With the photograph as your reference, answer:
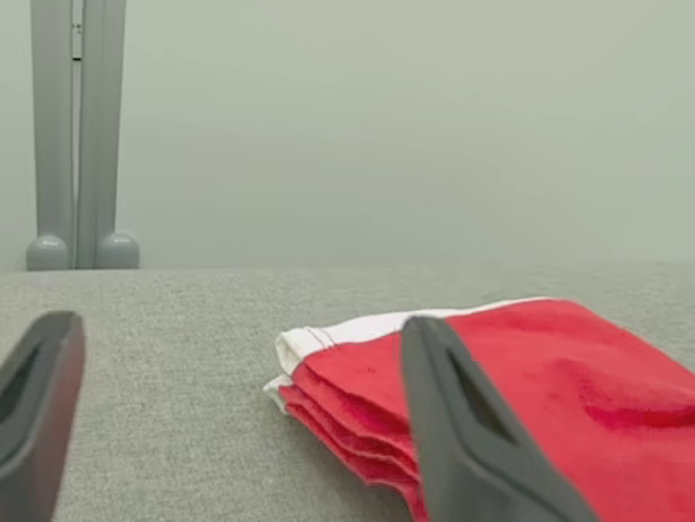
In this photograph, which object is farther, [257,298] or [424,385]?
[257,298]

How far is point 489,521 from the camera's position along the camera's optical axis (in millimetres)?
83

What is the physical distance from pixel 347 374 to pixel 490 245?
2.149 feet

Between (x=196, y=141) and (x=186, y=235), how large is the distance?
100 mm

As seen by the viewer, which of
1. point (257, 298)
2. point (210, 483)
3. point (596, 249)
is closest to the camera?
point (210, 483)

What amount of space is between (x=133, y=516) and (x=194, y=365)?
9.6cm

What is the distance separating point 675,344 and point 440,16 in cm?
43.4

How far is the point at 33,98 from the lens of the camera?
0.645 meters

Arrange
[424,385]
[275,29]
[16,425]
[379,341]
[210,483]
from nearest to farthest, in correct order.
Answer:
1. [16,425]
2. [424,385]
3. [210,483]
4. [379,341]
5. [275,29]

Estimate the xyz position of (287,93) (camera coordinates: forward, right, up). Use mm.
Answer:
(738, -58, 159)

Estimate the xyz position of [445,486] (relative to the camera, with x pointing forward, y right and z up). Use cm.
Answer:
(9.1, 1.1, -2.6)

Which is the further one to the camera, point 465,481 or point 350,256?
point 350,256

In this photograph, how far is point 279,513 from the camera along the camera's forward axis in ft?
0.863

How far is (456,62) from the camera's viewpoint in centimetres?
79.3

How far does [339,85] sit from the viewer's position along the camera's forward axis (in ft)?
2.480

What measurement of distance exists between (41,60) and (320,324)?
402 millimetres

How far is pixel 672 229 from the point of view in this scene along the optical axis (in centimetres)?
102.1

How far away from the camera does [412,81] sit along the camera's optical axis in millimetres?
784

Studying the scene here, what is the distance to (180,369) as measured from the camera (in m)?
0.330

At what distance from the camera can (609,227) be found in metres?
0.981

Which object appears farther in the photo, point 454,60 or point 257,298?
point 454,60

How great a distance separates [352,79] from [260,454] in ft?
1.747

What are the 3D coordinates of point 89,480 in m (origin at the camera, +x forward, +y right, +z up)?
(0.257, -0.090, -0.077)
